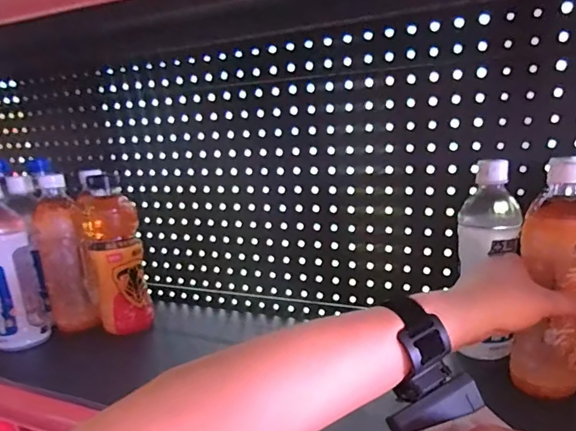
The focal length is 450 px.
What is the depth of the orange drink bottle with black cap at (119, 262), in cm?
61.1
